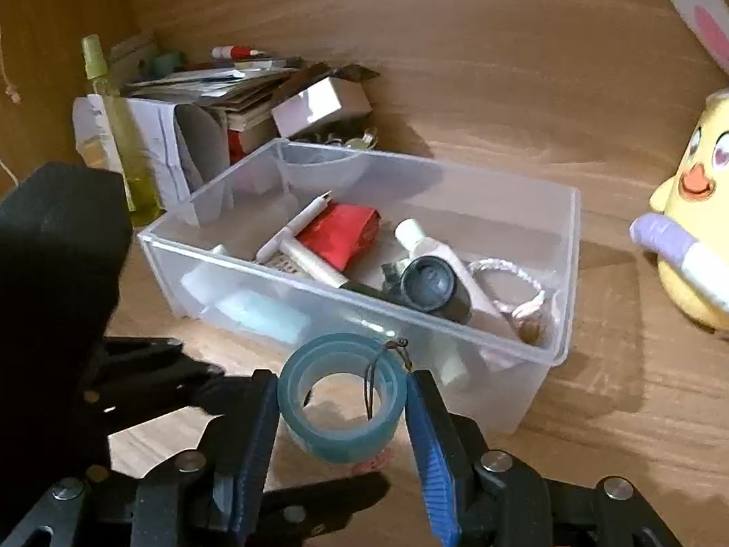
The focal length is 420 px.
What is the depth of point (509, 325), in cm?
24.7
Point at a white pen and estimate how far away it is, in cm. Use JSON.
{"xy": [317, 205], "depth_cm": 33.0}
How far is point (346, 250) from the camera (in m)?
0.308
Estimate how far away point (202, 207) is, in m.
0.293
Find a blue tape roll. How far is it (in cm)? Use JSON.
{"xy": [329, 354], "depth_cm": 13.0}
